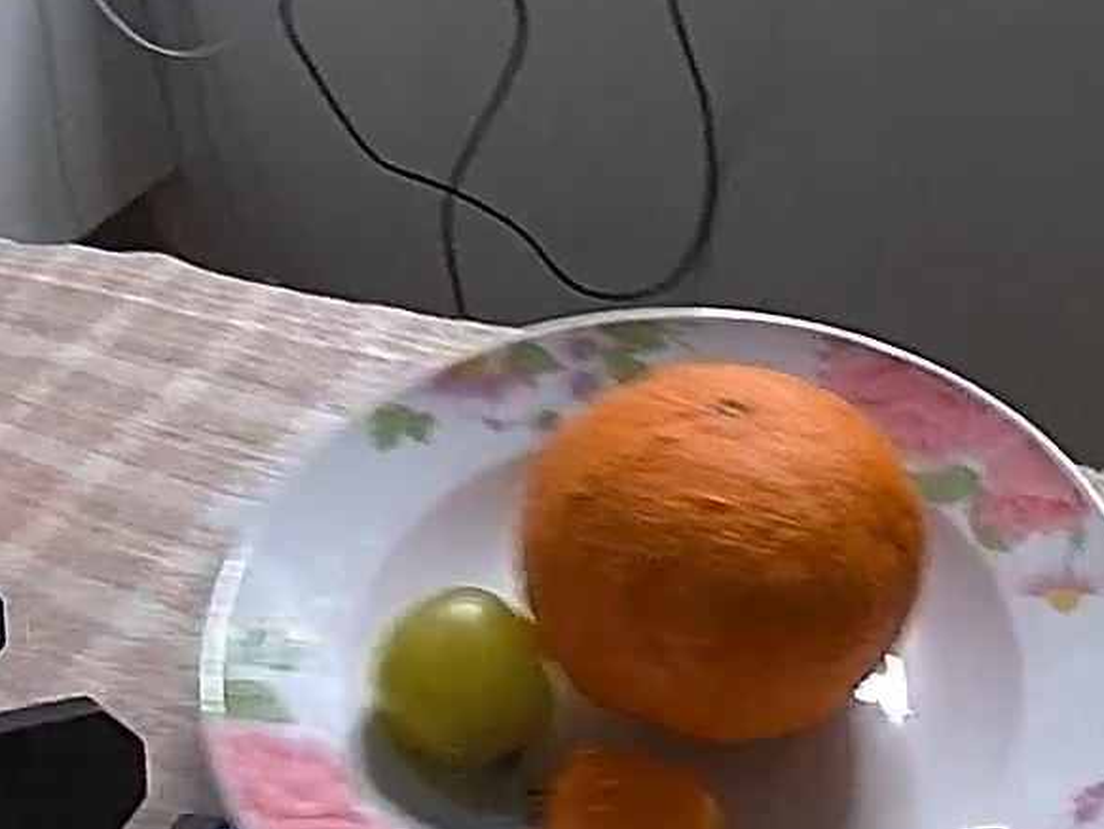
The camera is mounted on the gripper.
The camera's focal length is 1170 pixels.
Suppose the camera were aimed squarely at the large orange at (725, 535). Which way, left or right, should it pan to center the green round fruit at (461, 689)?
left
If each had a box made to fit it snugly and you swapped their boxes, which would rattle around loosely, the green round fruit at (461, 689) or the white floral plate at (1021, 689)?
the green round fruit
If the ratio of the length of the white floral plate at (1021, 689) to the length of the large orange at (725, 535) were reported as greater than 1, would that be an error?
no
If a vertical line swept across the image from right to left, which would it hit last: the large orange at (725, 535) or the green round fruit at (461, 689)?
the green round fruit
